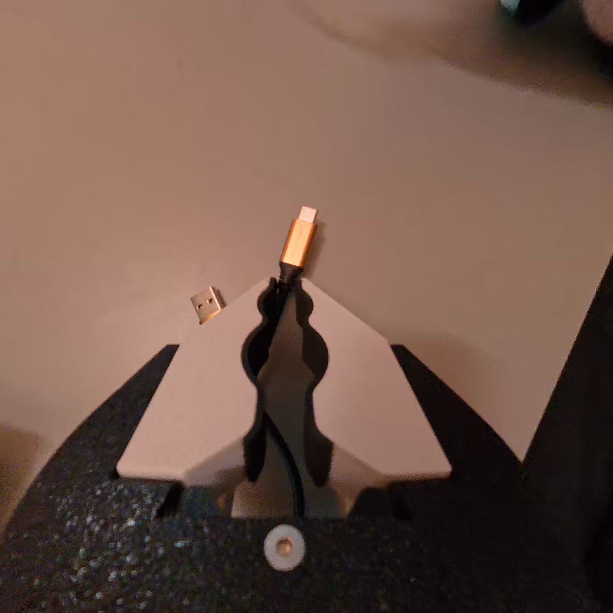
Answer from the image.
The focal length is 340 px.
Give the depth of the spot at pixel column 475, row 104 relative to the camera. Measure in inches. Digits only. 7.0
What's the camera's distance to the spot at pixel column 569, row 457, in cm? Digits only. 22.4
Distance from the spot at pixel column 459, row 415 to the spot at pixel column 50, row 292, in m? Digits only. 0.180
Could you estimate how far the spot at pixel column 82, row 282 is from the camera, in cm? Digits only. 15.7
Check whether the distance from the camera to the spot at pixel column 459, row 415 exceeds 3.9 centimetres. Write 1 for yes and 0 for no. 1
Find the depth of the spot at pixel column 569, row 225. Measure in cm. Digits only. 17.3
